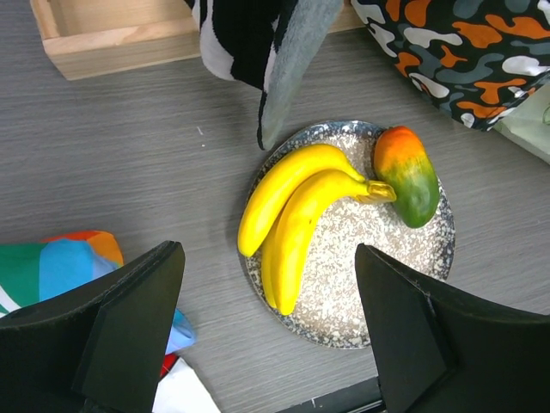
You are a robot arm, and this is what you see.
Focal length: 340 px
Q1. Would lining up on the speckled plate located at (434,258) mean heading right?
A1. yes

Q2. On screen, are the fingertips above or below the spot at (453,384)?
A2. above

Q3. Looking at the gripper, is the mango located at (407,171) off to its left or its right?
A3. right

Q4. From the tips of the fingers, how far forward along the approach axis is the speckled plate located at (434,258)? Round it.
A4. 14 cm

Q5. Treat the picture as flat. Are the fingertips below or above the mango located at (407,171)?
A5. below

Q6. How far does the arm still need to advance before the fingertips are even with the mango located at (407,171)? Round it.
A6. 19 cm

